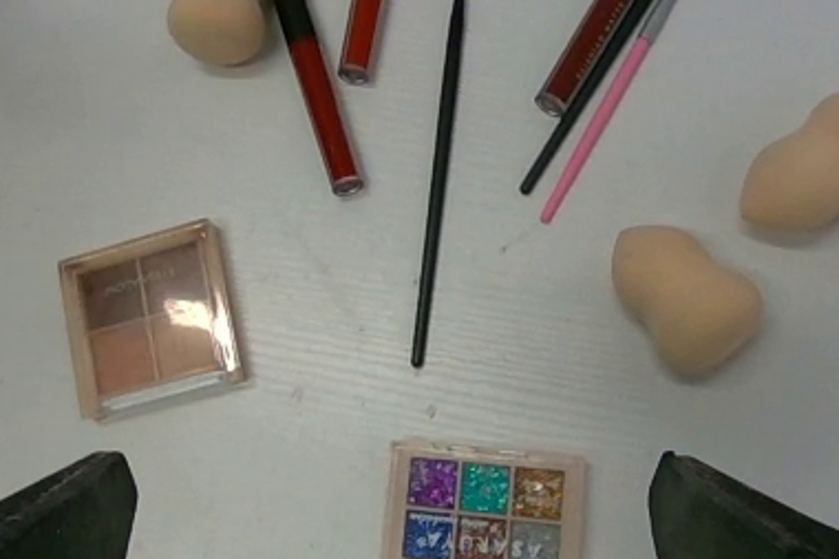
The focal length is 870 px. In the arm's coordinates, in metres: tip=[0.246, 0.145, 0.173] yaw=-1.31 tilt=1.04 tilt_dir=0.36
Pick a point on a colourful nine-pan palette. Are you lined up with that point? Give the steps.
Colourful nine-pan palette: pixel (482, 546)
Spot straight below the gripper: (477, 487)
Gap right in the image ≈ 0.002 m
Gap up in the image ≈ -0.021 m
Image right, in the arm's axes = (cos(yaw), sin(yaw)) = (cos(-1.31), sin(-1.31)) = (0.258, -0.966)
Image up, in the arm's axes = (-sin(yaw), cos(yaw)) = (0.966, 0.258)
Move = gap right · image right + gap up · image up = 0.002 · (0.258, -0.966) + (-0.021) · (0.966, 0.258) = (-0.020, -0.007) m
New position = tip + move = (0.246, 0.145) + (-0.020, -0.007) = (0.226, 0.138) m
Distance to move = √((-0.020)² + (-0.007)²) = 0.021 m
Lined up (within 0.02 m)? 0.021 ≥ 0.02, so no
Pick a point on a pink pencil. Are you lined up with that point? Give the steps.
Pink pencil: pixel (614, 93)
Spot straight below the gripper: (477, 487)
Gap right in the image ≈ 0.056 m
Gap up in the image ≈ 0.147 m
Image right, in the arm's axes = (cos(yaw), sin(yaw)) = (cos(-1.31), sin(-1.31)) = (0.258, -0.966)
Image up, in the arm's axes = (-sin(yaw), cos(yaw)) = (0.966, 0.258)
Move = gap right · image right + gap up · image up = 0.056 · (0.258, -0.966) + 0.147 · (0.966, 0.258) = (0.156, -0.016) m
New position = tip + move = (0.246, 0.145) + (0.156, -0.016) = (0.402, 0.129) m
Distance to move = √(0.156² + (-0.016)²) = 0.157 m
Lined up (within 0.02 m)? 0.157 ≥ 0.02, so no
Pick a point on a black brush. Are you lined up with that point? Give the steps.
Black brush: pixel (440, 166)
Spot straight below the gripper: (477, 487)
Gap right in the image ≈ -0.011 m
Gap up in the image ≈ 0.123 m
Image right, in the arm's axes = (cos(yaw), sin(yaw)) = (cos(-1.31), sin(-1.31)) = (0.258, -0.966)
Image up, in the arm's axes = (-sin(yaw), cos(yaw)) = (0.966, 0.258)
Move = gap right · image right + gap up · image up = -0.011 · (0.258, -0.966) + 0.123 · (0.966, 0.258) = (0.116, 0.042) m
New position = tip + move = (0.246, 0.145) + (0.116, 0.042) = (0.362, 0.187) m
Distance to move = √(0.116² + 0.042²) = 0.123 m
Lined up (within 0.02 m)? 0.123 ≥ 0.02, so no
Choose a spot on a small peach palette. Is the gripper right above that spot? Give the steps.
Small peach palette: pixel (151, 312)
Spot straight below the gripper: (477, 487)
Gap right in the image ≈ -0.127 m
Gap up in the image ≈ 0.069 m
Image right, in the arm's axes = (cos(yaw), sin(yaw)) = (cos(-1.31), sin(-1.31)) = (0.258, -0.966)
Image up, in the arm's axes = (-sin(yaw), cos(yaw)) = (0.966, 0.258)
Move = gap right · image right + gap up · image up = -0.127 · (0.258, -0.966) + 0.069 · (0.966, 0.258) = (0.034, 0.140) m
New position = tip + move = (0.246, 0.145) + (0.034, 0.140) = (0.280, 0.285) m
Distance to move = √(0.034² + 0.140²) = 0.144 m
Lined up (within 0.02 m)? 0.144 ≥ 0.02, so no
